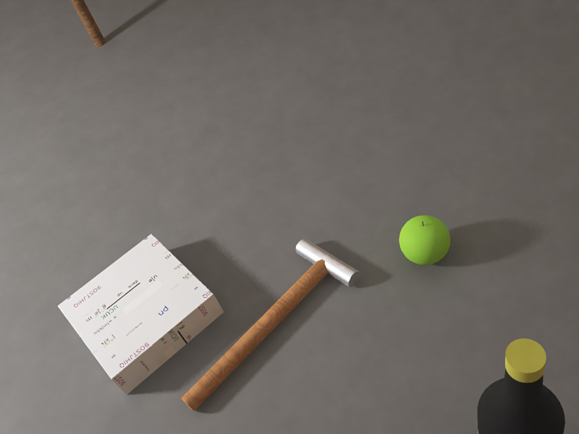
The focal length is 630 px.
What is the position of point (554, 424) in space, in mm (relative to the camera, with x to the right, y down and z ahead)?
(232, 182, 549)

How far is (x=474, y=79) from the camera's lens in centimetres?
116.9

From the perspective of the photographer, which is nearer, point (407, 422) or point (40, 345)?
point (407, 422)

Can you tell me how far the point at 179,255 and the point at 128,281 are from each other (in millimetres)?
109

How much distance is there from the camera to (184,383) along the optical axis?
2.945ft

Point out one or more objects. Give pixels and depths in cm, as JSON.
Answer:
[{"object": "box", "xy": [140, 312], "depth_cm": 93.5}, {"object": "hammer", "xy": [273, 317], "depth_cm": 90.6}]

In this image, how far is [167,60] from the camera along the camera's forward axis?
1464mm

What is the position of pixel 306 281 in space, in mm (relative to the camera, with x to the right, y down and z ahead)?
(25, 96, 932)

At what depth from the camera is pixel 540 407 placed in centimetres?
53.3

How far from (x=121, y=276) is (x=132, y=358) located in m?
0.154

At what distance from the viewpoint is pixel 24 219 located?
47.86 inches

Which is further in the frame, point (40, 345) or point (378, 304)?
point (40, 345)

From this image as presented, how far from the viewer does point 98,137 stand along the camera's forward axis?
4.366 ft

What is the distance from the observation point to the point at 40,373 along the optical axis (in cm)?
96.9

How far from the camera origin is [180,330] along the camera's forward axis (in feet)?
3.007

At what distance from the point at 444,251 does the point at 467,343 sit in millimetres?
135

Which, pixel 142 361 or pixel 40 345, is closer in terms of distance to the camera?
pixel 142 361

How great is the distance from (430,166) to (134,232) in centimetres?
52.9
